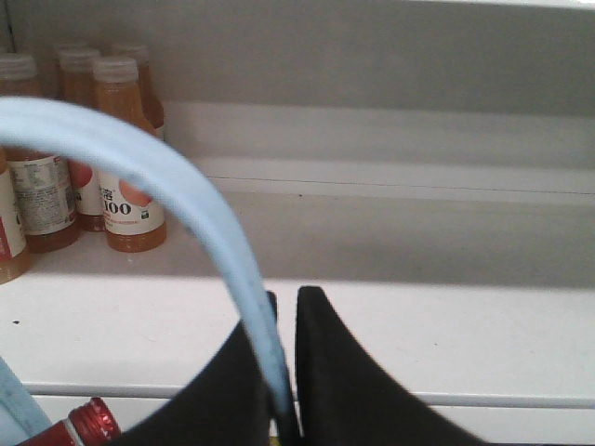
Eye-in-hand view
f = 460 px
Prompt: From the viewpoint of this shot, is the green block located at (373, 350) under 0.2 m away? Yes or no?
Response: I can't find the green block in this picture.

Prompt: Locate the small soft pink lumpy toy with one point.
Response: I can't find the small soft pink lumpy toy in this picture.

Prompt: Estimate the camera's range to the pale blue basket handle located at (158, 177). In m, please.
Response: Around 0.082 m.

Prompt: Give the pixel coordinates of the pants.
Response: I don't see any pants in this image.

